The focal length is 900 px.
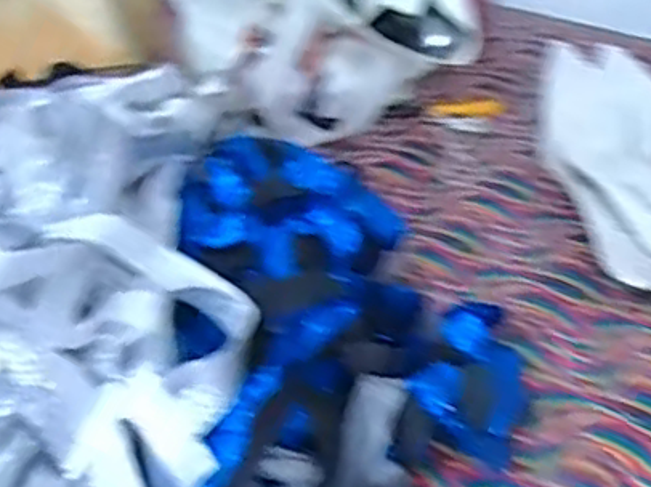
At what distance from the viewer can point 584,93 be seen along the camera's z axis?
0.792 meters

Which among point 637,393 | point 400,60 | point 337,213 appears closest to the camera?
point 637,393

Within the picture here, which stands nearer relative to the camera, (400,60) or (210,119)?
(210,119)

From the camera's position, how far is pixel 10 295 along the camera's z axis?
532 mm

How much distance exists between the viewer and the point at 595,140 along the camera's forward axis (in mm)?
754

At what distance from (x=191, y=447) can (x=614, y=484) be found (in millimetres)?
249

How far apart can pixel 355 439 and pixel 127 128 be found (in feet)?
0.866

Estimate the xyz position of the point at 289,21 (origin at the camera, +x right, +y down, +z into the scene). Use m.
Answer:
(-0.033, -0.200, 0.803)

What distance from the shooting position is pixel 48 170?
1.886 feet

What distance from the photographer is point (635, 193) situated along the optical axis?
713 mm

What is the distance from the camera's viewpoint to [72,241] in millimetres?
551

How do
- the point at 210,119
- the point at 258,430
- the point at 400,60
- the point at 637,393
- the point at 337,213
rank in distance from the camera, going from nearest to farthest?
the point at 258,430, the point at 637,393, the point at 337,213, the point at 210,119, the point at 400,60

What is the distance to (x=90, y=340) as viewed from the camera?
546mm

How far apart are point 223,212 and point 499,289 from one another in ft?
0.711

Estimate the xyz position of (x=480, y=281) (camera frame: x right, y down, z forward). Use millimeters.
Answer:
(120, 29, 691)

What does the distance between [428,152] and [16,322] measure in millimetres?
437

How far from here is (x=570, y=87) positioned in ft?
2.605

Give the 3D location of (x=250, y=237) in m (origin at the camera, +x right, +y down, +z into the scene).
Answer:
(-0.053, -0.004, 0.650)

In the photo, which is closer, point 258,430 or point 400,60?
point 258,430

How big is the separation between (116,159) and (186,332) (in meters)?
0.127

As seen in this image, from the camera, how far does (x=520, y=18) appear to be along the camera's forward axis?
1022 mm

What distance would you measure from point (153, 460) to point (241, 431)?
5.1cm

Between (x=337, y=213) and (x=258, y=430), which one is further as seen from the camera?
(x=337, y=213)
